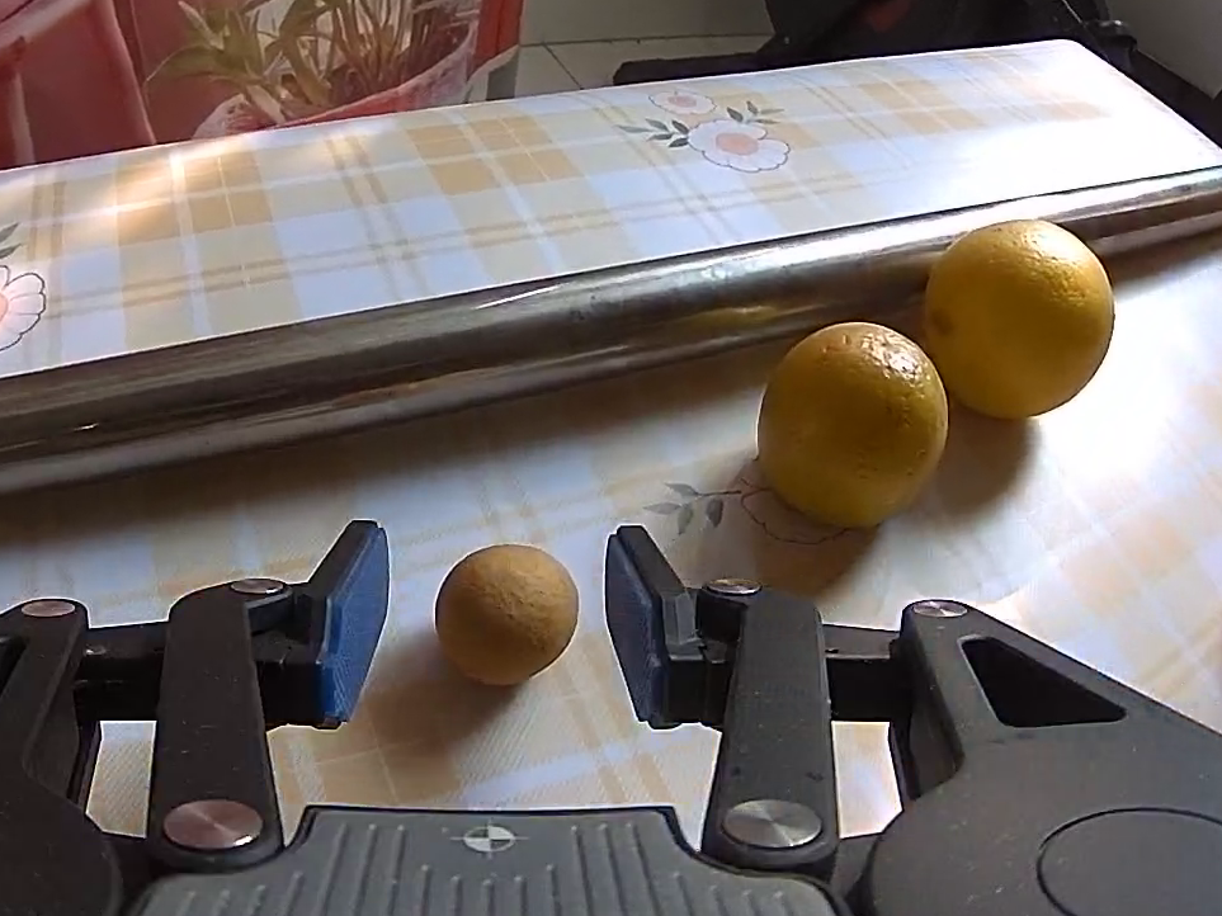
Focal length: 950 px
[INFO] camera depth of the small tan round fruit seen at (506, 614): 17 cm
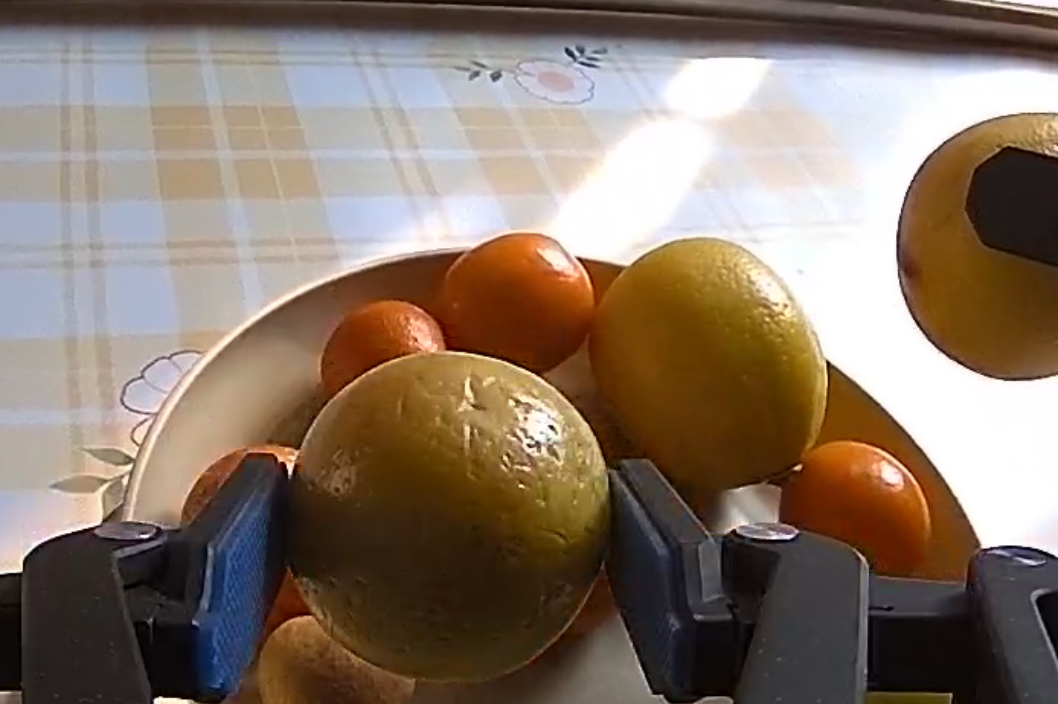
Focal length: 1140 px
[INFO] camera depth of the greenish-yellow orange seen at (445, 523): 12 cm
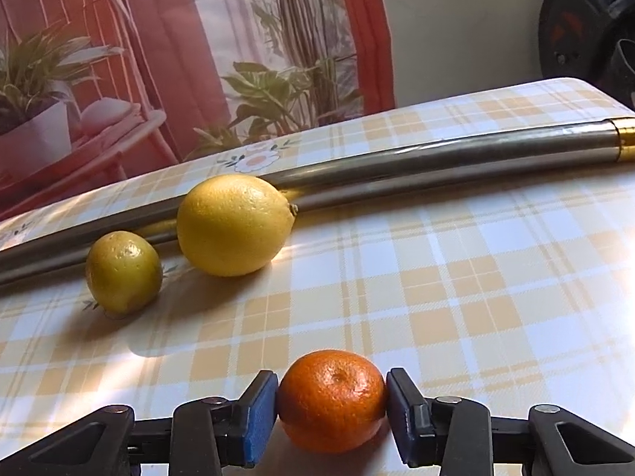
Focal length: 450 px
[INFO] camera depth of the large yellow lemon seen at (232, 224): 22 cm
